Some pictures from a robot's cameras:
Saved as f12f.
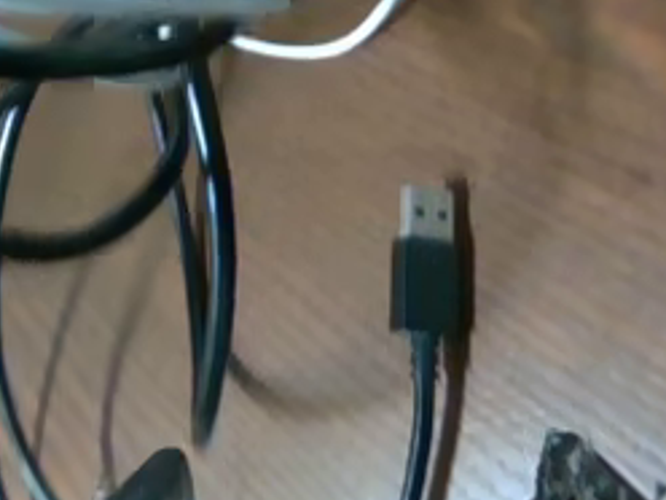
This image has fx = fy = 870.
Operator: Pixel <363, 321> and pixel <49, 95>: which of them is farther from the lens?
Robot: pixel <49, 95>
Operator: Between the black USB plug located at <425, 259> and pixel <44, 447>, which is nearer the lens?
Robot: the black USB plug located at <425, 259>
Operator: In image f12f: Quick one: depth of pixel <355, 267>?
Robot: 8.4 in
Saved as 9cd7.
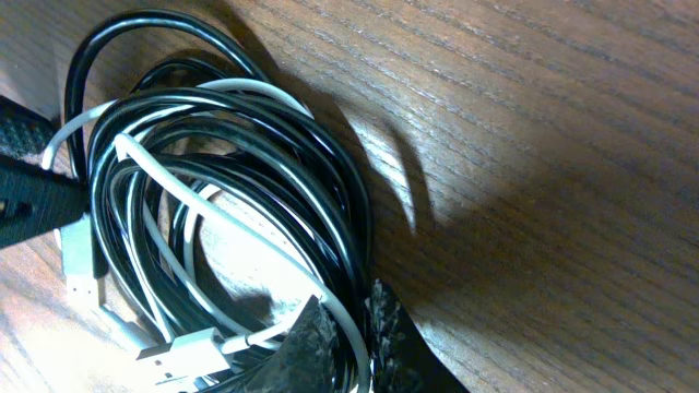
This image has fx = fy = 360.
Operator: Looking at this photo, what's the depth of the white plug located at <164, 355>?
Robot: 4.1 in
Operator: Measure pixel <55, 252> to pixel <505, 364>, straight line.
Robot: 7.1 in
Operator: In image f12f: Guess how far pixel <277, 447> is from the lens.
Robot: 8.5 in
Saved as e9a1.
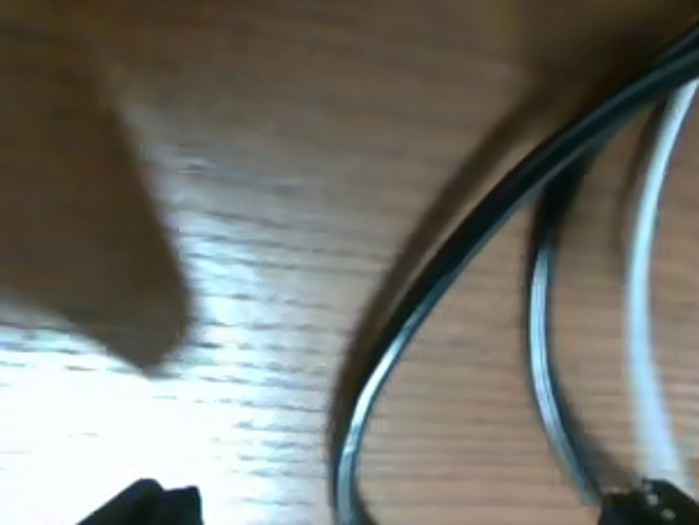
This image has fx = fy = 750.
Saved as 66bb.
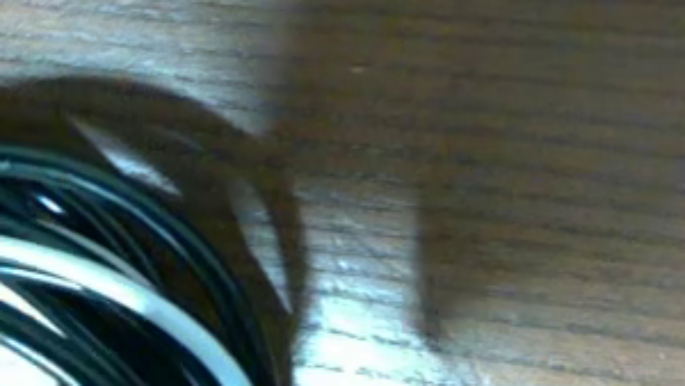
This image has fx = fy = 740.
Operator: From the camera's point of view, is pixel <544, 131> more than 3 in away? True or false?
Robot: true
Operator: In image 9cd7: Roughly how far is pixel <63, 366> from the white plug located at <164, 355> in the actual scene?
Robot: 4.5 in
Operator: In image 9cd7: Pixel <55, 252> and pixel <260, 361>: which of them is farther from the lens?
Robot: pixel <55, 252>
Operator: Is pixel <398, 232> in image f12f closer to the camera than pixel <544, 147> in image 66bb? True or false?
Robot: false
